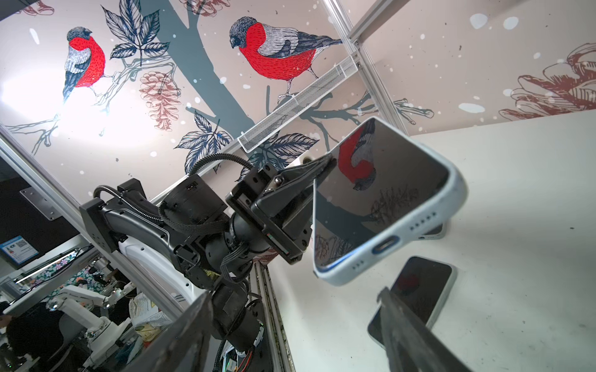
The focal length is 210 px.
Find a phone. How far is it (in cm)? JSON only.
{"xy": [392, 190], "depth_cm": 9.6}
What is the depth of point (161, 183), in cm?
67.2
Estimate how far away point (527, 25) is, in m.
0.419
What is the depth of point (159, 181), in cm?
67.0
